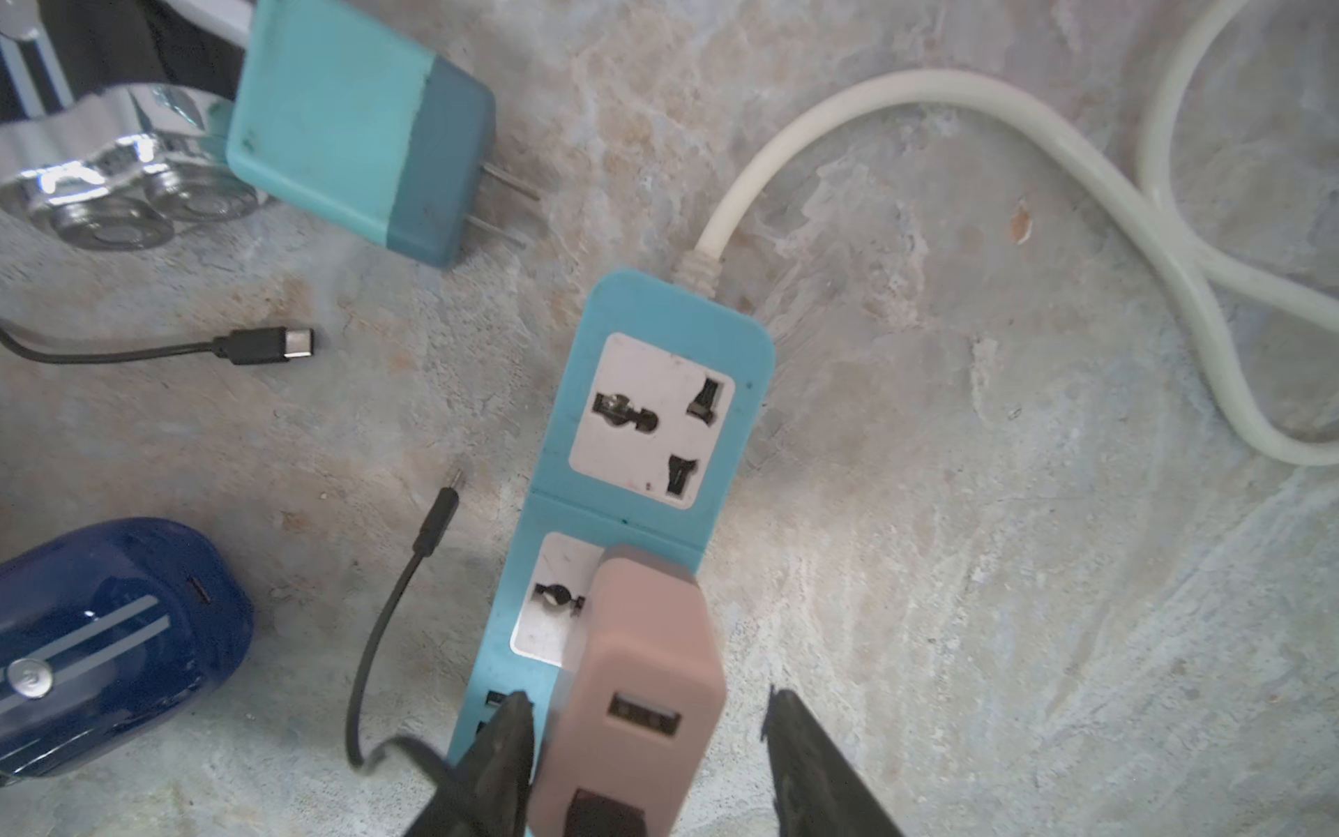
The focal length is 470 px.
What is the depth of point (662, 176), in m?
0.137
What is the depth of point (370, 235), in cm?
10.9
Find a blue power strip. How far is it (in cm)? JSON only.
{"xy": [579, 507], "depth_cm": 12.2}
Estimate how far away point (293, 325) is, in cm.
13.9
